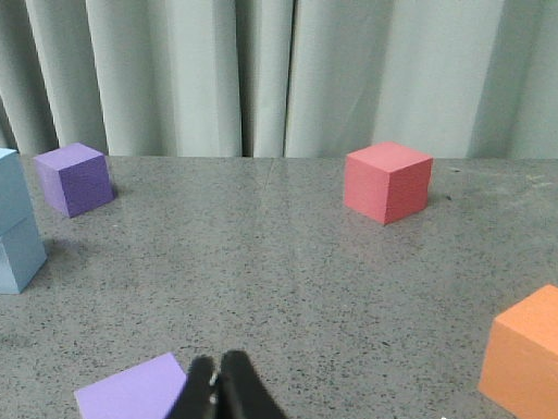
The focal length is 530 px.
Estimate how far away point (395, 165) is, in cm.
53.6
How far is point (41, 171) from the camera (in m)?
0.621
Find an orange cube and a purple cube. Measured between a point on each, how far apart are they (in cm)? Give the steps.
Orange cube: pixel (524, 370), depth ≈ 32.6 cm
Purple cube: pixel (74, 179), depth ≈ 60.1 cm
Offset across the image ≈ 37.6 cm
Depth offset = 60.1 - 32.6 = 27.5 cm
Total distance = sqrt(offset across the image^2 + depth offset^2) = sqrt(37.6^2 + 27.5^2) = 46.6 cm
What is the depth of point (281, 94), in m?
0.687
